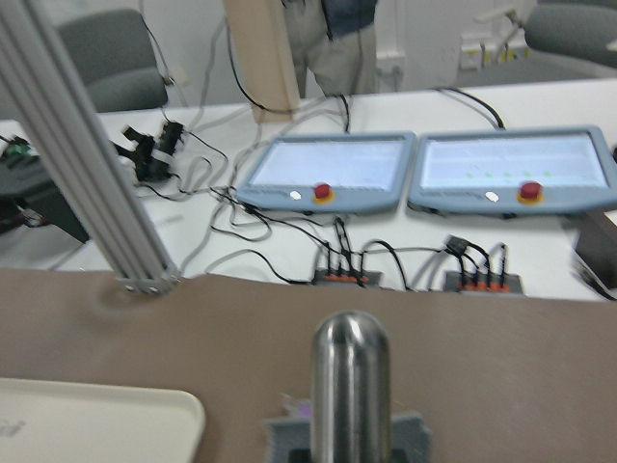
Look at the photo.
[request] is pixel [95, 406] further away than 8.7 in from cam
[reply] Yes
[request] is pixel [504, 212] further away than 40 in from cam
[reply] No
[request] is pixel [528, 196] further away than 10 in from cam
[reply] Yes
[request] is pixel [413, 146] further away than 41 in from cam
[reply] No
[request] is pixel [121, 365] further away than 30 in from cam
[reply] No
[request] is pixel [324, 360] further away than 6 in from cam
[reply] No
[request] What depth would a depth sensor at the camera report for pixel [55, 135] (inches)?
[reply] The range from the camera to pixel [55, 135] is 15.5 in.
